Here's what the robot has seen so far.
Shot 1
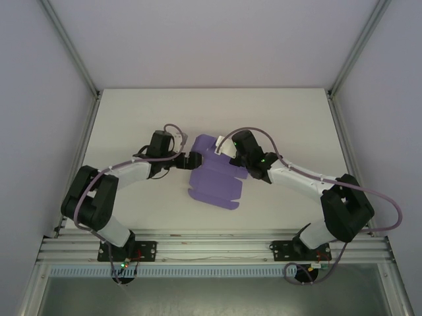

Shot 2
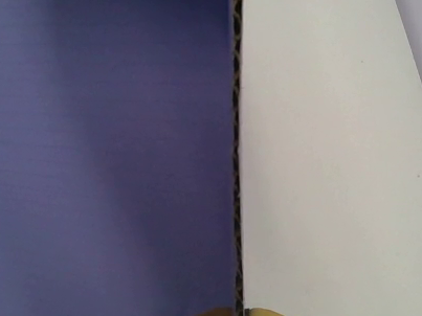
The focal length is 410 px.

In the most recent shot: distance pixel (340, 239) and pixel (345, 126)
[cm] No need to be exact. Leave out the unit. 10
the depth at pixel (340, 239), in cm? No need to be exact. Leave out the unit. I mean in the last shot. 32
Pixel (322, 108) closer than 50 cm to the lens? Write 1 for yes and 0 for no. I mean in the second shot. 1
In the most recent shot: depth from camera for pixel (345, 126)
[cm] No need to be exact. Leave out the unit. 35
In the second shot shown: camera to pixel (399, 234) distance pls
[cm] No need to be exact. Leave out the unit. 37
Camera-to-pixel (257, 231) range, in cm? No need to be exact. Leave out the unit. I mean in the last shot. 27
